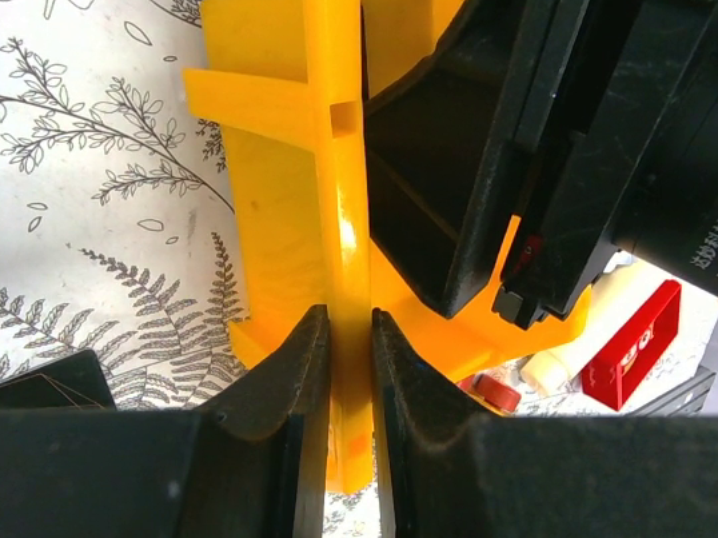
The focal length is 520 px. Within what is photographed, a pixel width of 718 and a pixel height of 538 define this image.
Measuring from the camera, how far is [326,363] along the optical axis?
0.371 ft

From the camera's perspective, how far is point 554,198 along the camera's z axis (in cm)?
10.5

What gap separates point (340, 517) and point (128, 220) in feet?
0.715

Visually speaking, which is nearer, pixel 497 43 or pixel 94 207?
pixel 497 43

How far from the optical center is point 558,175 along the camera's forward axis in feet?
0.380

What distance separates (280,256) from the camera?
16.3cm

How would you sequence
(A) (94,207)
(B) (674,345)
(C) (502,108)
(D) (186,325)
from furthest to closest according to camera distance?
(B) (674,345) > (D) (186,325) > (A) (94,207) > (C) (502,108)

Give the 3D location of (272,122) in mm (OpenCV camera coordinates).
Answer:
(-20, -35, 123)

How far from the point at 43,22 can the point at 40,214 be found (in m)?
0.053

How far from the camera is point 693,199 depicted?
9.7 centimetres

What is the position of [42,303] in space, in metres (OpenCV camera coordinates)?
(-0.099, 0.011, 0.163)

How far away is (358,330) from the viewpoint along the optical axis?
12.9cm

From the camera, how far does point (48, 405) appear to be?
0.175 meters

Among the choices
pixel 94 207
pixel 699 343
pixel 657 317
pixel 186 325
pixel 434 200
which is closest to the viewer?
pixel 434 200

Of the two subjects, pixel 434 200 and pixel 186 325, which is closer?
pixel 434 200

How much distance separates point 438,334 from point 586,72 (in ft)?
0.512

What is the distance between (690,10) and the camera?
0.251 feet

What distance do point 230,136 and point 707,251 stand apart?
0.432 feet

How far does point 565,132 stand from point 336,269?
0.185 feet

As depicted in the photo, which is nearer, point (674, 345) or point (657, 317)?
point (657, 317)

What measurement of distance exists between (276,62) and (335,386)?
83 millimetres

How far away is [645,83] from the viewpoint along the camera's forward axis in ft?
0.278

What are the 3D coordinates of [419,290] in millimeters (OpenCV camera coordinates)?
(16, 6, 141)
